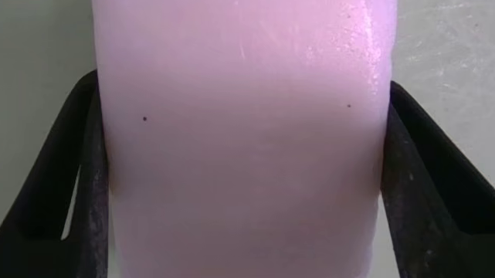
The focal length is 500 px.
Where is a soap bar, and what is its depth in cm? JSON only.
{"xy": [243, 28], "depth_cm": 10.3}
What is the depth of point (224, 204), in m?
0.115
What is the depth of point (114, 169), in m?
0.116
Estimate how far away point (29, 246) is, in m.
0.082
